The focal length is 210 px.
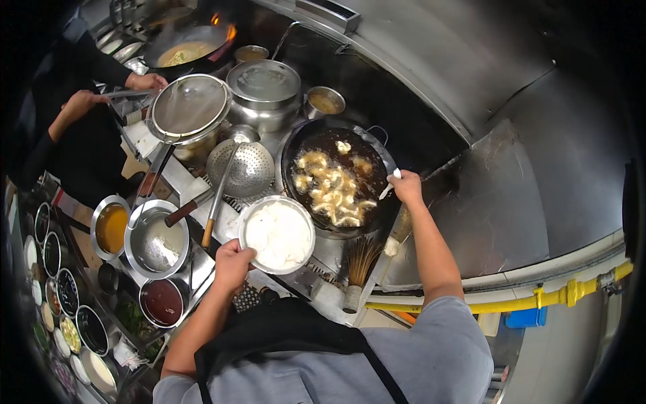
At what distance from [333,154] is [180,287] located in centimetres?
82.2

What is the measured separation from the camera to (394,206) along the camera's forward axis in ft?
2.552

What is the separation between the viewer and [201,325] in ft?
0.898

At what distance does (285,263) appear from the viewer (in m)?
0.415

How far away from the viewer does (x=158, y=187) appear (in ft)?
3.316

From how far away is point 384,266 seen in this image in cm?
73.0

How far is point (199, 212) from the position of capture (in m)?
0.558

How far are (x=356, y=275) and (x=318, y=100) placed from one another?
29.73 inches

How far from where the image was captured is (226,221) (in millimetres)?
570

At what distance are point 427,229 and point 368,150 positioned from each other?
0.456 meters

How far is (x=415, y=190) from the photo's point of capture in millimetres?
466

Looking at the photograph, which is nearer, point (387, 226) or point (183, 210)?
point (183, 210)

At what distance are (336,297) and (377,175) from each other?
459mm

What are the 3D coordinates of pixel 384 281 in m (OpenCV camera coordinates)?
(0.220, 0.258, 0.698)

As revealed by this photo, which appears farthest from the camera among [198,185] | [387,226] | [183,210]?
[387,226]

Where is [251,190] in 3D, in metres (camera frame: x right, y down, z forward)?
(-0.241, -0.066, 0.669)

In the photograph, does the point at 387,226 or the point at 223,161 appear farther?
the point at 387,226

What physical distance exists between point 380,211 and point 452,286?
0.426 meters

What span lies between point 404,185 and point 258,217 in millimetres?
354

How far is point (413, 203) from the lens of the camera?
1.477ft

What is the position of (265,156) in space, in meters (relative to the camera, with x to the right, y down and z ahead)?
(-0.210, -0.194, 0.711)

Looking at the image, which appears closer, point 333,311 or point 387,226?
point 333,311

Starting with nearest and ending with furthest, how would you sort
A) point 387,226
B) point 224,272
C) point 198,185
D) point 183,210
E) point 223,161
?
point 224,272
point 183,210
point 198,185
point 223,161
point 387,226
